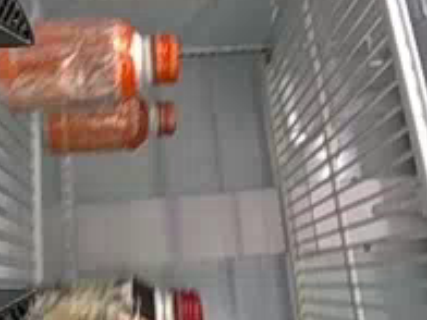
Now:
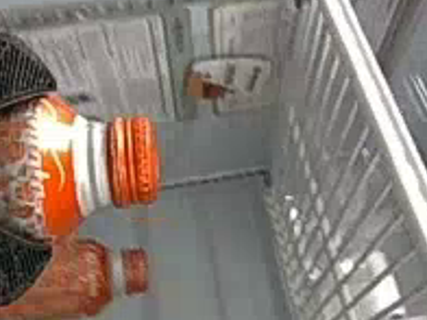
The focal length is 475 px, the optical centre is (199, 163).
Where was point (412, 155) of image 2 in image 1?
[411, 43]
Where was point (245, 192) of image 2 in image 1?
[247, 66]
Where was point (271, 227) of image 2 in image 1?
[266, 98]
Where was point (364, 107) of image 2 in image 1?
[381, 1]
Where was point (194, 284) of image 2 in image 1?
[197, 139]
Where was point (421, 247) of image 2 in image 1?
[404, 103]
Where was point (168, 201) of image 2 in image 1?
hidden
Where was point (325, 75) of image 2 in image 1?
out of view
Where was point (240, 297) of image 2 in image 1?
[234, 153]
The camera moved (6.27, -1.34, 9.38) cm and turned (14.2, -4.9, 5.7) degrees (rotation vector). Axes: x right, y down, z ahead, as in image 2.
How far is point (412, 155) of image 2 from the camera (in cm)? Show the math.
Match in image 1: (411, 43)
Lens distortion: small
With the camera's turn undone = (411, 43) rotated by (-14.2, 4.9, -5.7) degrees = (445, 138)
Disparity in x = 445 − 412 = 33 px
Pixels from centre = 445 − 199 = 246 px
Depth = (focal length × move right − pixels from centre × move ahead) / disparity = (475 × 6.27 − 246 × 9.38) / 33 = (2978.25 − 2307.48) / 33 = 670.77 / 33 = 20.3 cm
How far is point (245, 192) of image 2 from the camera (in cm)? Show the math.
Match in image 1: (247, 66)
Lens distortion: small
With the camera's turn undone = (247, 66) rotated by (-14.2, 4.9, -5.7) degrees = (283, 178)
Disparity in x = 283 − 245 = 38 px
Pixels from centre = 283 − 199 = 84 px
Depth = (focal length × move right − pixels from centre × move ahead) / disparity = (475 × 6.27 − 84 × 9.38) / 38 = (2978.25 − 787.92) / 38 = 2190.33 / 38 = 57.6 cm
